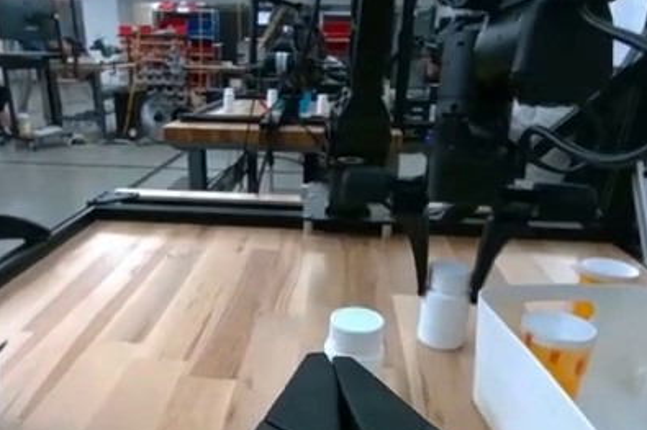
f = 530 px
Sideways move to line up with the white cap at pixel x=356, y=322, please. right by 34mm
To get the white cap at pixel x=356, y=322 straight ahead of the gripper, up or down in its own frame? down
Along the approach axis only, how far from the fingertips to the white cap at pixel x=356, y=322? 229mm
